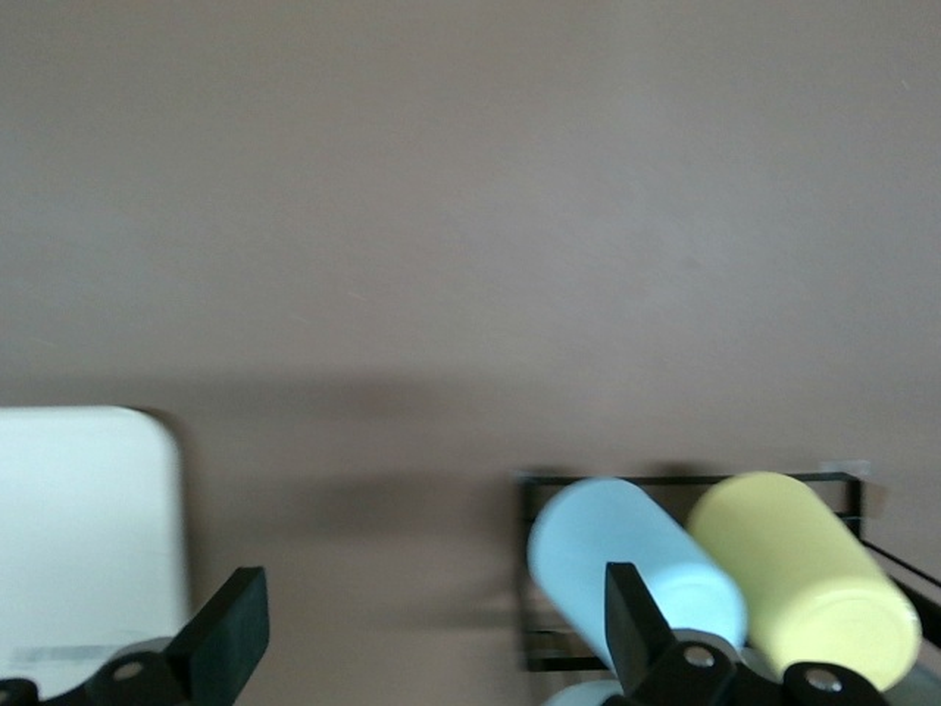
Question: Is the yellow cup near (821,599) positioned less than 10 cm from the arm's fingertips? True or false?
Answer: false

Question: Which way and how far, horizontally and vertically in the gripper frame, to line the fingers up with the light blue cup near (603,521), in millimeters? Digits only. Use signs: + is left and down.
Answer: (-73, 26)

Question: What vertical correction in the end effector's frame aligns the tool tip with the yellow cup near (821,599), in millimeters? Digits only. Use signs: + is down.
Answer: 40

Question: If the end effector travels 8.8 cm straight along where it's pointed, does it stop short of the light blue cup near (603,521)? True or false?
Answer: true

